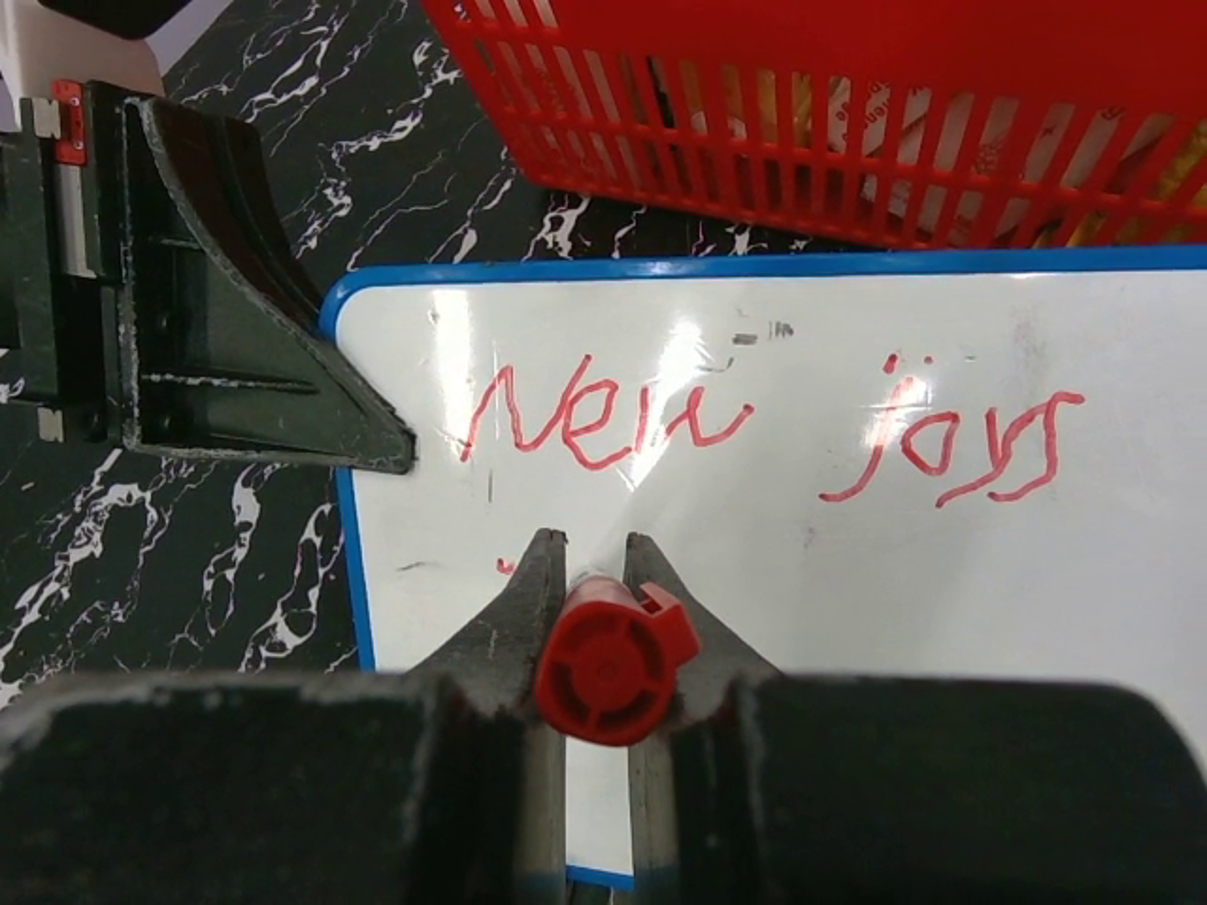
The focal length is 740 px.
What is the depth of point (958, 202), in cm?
31.6
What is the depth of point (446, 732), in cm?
4.0
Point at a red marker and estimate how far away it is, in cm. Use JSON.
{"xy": [617, 645], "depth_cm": 7.7}
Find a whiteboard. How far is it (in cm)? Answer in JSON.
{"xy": [908, 462], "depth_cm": 19.9}
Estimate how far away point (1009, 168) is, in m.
0.285
